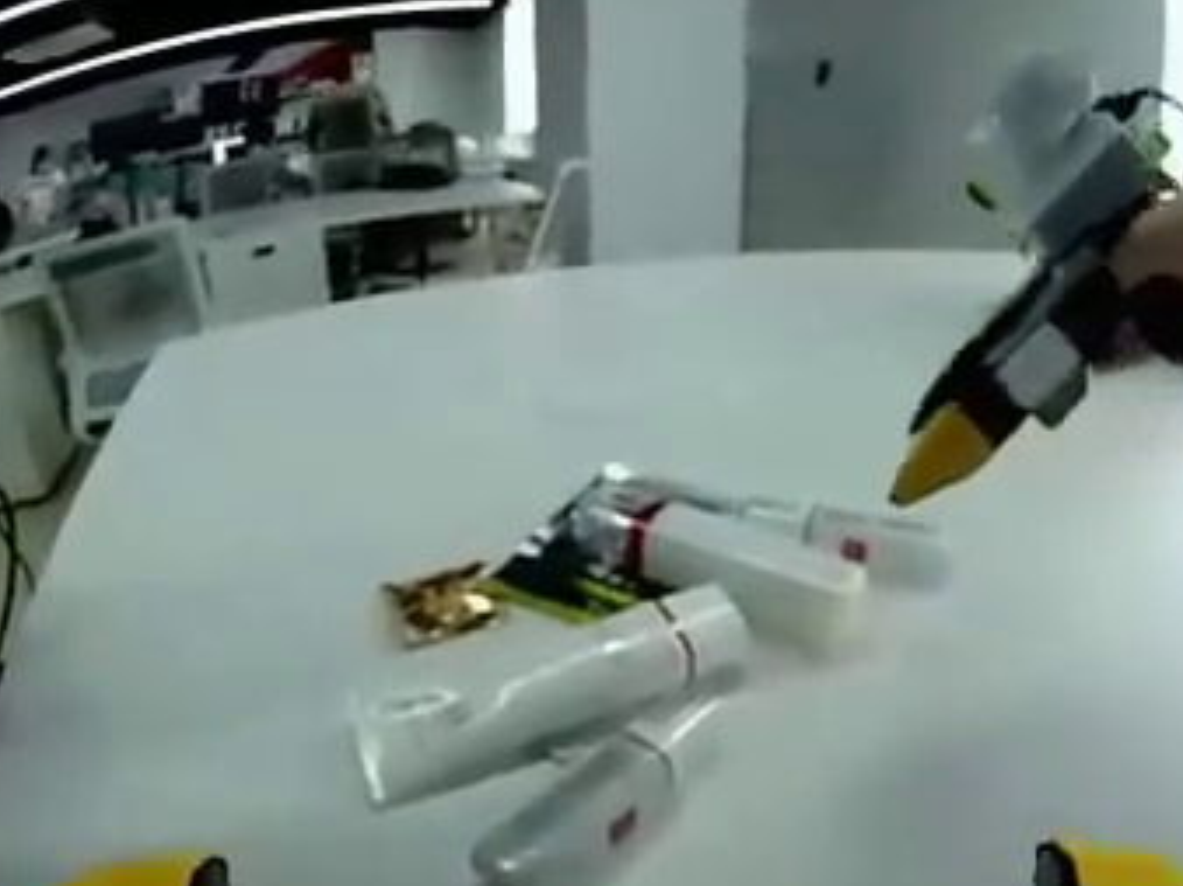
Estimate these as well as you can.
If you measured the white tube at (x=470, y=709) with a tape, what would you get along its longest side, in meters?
Approx. 0.192 m
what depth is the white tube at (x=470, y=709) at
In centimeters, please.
Approx. 33.3 cm
